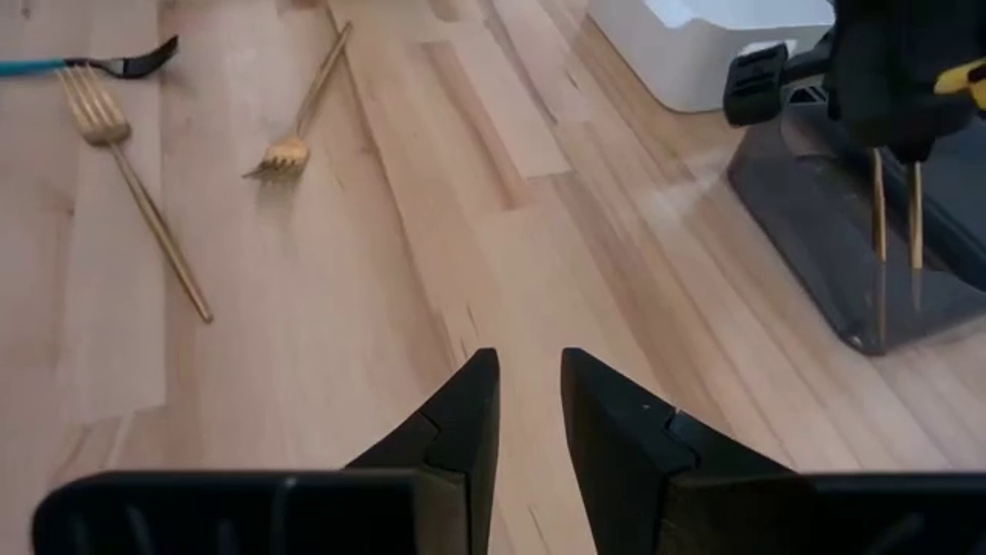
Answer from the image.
> Suppose the frame were flipped horizontally; would the gold utensil at (282, 164) then be leftward of the blue-handled utensil at (128, 68)?
yes
> When passing the gold utensil at (282, 164) over to the blue-handled utensil at (128, 68), does the object travel leftward in the photo?
yes
> If a printer prints this photo starting from its top edge, which of the gold utensil at (282, 164) or the blue-handled utensil at (128, 68) gets printed first?
the blue-handled utensil
> Which of the gripper's sides, left or right, faces away from the gold fork at (100, 121) from the wrist camera's view?
right
